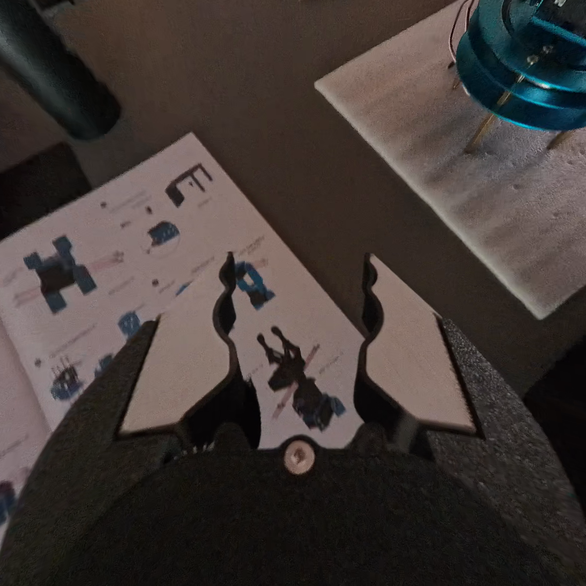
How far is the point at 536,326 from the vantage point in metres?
0.194

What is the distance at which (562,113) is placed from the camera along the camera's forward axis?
16.8cm

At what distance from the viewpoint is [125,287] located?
0.220 meters

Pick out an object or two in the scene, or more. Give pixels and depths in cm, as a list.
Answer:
- dark cylinder (38, 61): 19.9 cm
- open instruction booklet (125, 244): 23.0 cm

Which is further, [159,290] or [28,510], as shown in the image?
[159,290]

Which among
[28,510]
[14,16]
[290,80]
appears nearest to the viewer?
[28,510]

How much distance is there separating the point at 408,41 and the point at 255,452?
0.372 m

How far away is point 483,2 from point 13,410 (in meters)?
0.426

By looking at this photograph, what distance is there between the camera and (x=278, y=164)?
240 millimetres

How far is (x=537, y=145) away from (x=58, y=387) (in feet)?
1.395

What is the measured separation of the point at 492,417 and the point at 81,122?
0.349 m

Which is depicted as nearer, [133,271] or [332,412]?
[332,412]

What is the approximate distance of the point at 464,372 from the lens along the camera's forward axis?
7.2 cm

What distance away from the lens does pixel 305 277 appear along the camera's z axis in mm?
215

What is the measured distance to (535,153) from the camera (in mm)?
220

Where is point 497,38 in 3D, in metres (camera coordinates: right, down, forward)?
(0.131, -0.163, 0.162)

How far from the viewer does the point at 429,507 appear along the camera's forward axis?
0.152 feet

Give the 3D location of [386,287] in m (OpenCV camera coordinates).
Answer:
(0.036, -0.003, 0.104)
